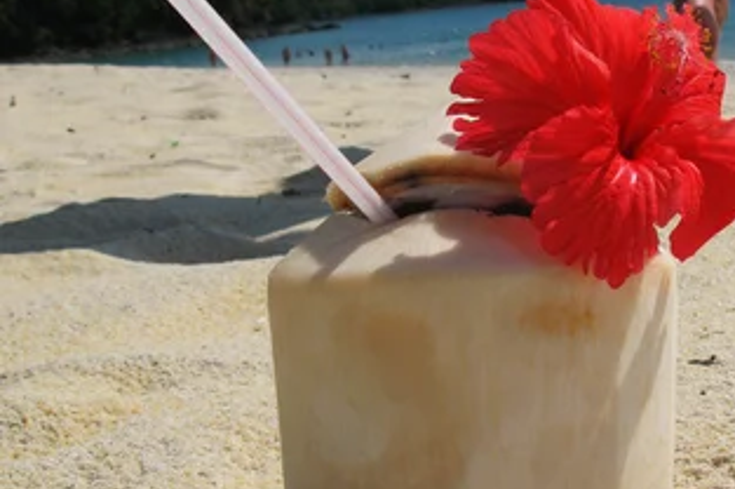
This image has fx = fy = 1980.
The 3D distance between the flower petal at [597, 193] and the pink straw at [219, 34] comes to 0.124 metres.
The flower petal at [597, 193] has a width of 0.051 metres.
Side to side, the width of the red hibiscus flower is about 0.095 metres.
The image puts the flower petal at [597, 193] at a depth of 0.588 metres.
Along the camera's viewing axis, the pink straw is 0.598 metres out.
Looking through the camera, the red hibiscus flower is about 0.600 metres away.
